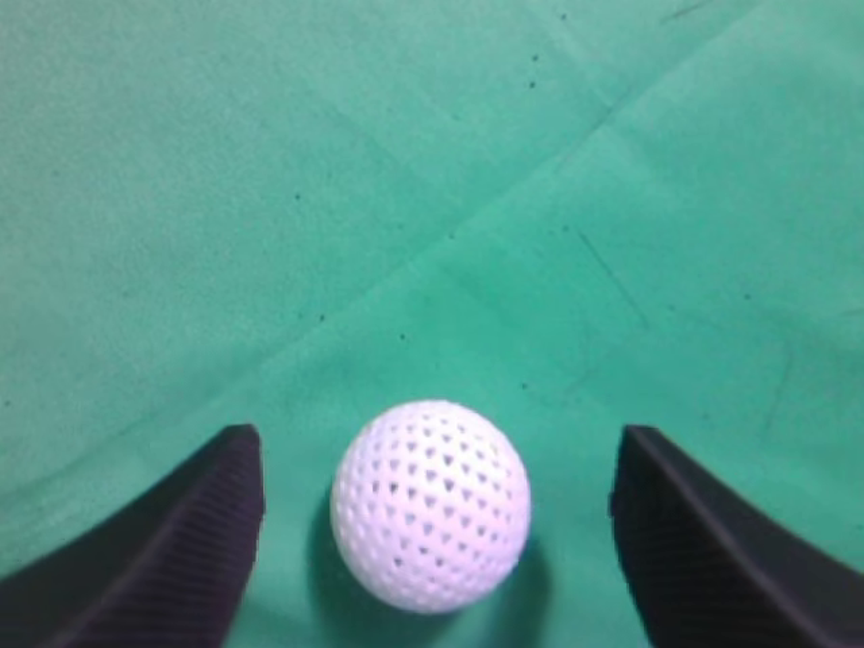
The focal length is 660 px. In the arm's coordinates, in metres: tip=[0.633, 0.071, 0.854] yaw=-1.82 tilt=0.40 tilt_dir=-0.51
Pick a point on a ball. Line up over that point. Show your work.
Ball: pixel (429, 506)
Going straight down, the gripper lands at: (444, 476)
Gap right in the image ≈ -0.003 m
Gap up in the image ≈ -0.006 m
Image right, in the arm's axes = (cos(yaw), sin(yaw)) = (cos(-1.82), sin(-1.82)) = (-0.247, -0.969)
Image up, in the arm's axes = (-sin(yaw), cos(yaw)) = (0.969, -0.247)
Move = gap right × image right + gap up × image up = -0.003 × (-0.247, -0.969) + (-0.006) × (0.969, -0.247) = (-0.005, 0.004) m
New position = tip + move = (0.633, 0.071) + (-0.005, 0.004) = (0.628, 0.075) m
Distance to move = √((-0.005)² + 0.004²) = 0.006 m
Lined up to begin with (within 0.02 m)? 0.006 < 0.02, so yes
